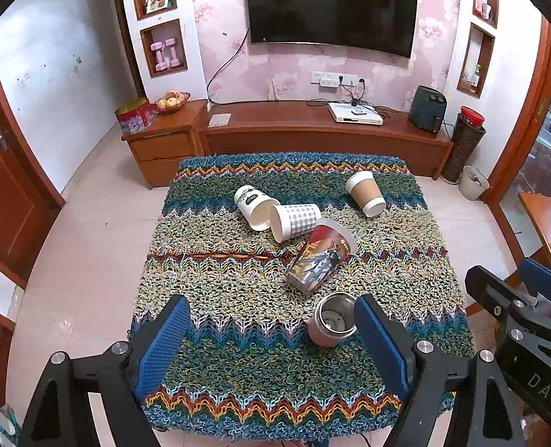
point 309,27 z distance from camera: 1.10 m
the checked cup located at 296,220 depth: 0.43 m
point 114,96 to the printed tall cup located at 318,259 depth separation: 1.67 m
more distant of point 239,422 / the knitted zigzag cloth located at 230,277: the knitted zigzag cloth located at 230,277
